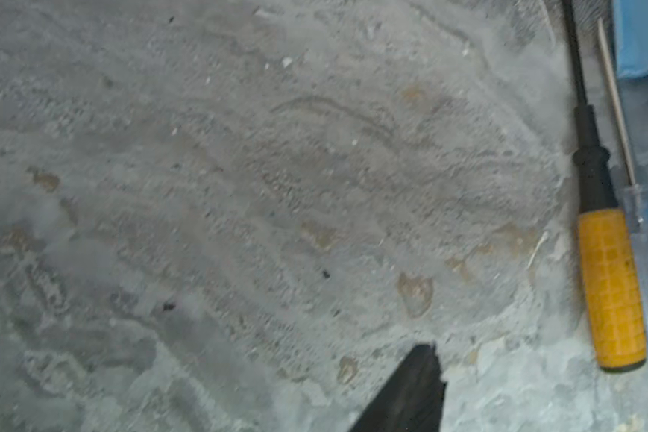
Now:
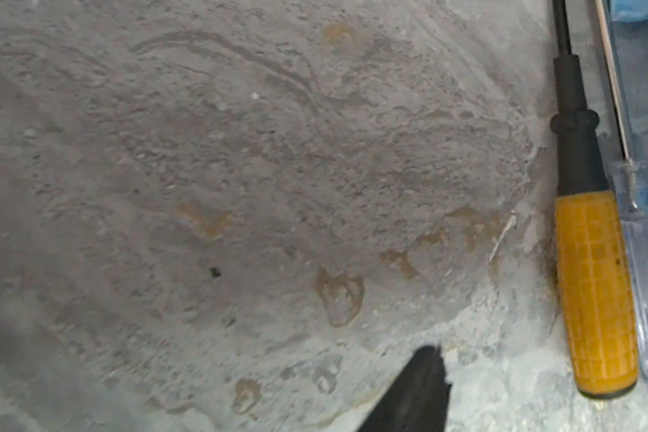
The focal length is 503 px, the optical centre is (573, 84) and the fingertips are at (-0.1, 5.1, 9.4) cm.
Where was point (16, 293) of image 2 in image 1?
[190, 288]
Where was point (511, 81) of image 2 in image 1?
[541, 127]
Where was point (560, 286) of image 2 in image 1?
[583, 287]
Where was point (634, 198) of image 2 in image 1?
[639, 214]
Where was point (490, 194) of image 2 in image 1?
[527, 214]
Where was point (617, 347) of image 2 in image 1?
[629, 330]
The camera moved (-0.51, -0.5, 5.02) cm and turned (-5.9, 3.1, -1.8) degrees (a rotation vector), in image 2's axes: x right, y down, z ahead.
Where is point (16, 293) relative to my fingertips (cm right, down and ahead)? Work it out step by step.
In image 1: (190, 288)
Lens distortion: small
With the camera's turn undone = (190, 288) rotated by (5.9, -3.1, 1.8) degrees = (154, 225)
Disparity in x = 154 - 16 = 138 px
Pixels from centre = 154 - 573 = -419 px
Depth = (focal length · move right - pixels from centre · move ahead) / disparity = (503 · (-0.51) - (-419) · 5.02) / 138 = (-256.53 - (-2103.38)) / 138 = 1846.85 / 138 = 13.4 cm
Right of the camera ≈ -14.9 cm
Down from the camera ≈ 5.2 cm
From the fingertips = (right, down, depth) - fingertips = (-14.9, 5.2, 13.4) - (-0.1, 5.1, 9.4) = (-14.8, 0.1, 4.0) cm
Would closing now pinch that exact spot? no
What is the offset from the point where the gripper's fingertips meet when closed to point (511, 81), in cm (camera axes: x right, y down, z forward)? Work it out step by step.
In image 1: (541, 127)
Lens distortion: small
With the camera's turn undone = (541, 127) rotated by (5.9, -3.1, 1.8) degrees = (513, 74)
Disparity in y = 74 - 81 = -7 px, too small to triangulate
Depth ≈ 17.0 cm
Right of the camera = (x - centre x) · depth / focal length = (511 - 573) · 17.0 / 503 = -2.1 cm
Down from the camera = (y - centre y) · depth / focal length = (81 - 84) · 17.0 / 503 = -0.1 cm
From the fingertips = (right, down, depth) - fingertips = (-2.1, -0.1, 17.0) - (-0.1, 5.1, 9.4) = (-2.0, -5.2, 7.6) cm
Would closing now pinch that exact spot? no
